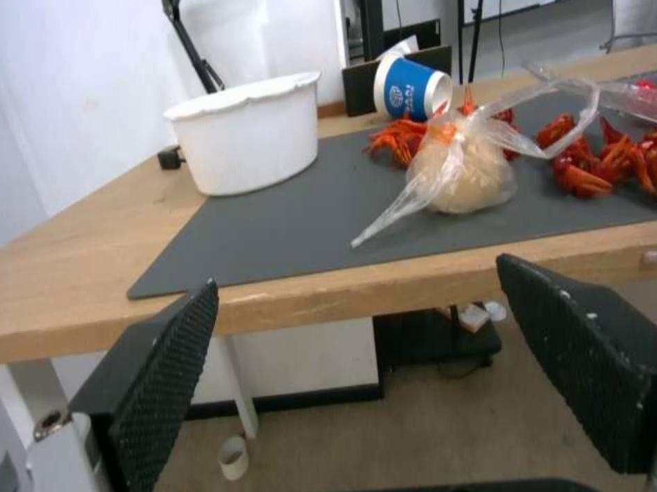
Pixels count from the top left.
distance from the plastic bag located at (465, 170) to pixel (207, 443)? 47.1 in
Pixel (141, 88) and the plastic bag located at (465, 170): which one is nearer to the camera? The plastic bag located at (465, 170)
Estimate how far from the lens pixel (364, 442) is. 41.0 in
